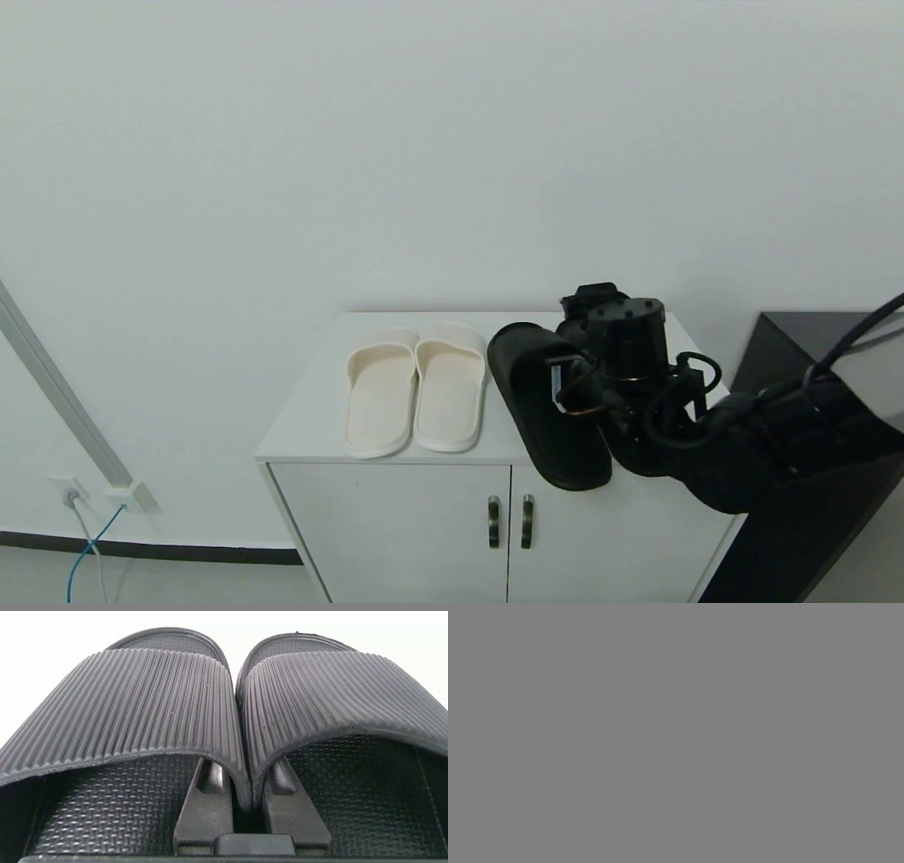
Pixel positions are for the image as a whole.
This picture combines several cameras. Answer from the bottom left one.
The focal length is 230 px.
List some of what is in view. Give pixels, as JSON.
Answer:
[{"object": "ribbed straps", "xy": [140, 702]}]

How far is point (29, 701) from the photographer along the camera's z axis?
8.98 inches

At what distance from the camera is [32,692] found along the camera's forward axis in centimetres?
23.1
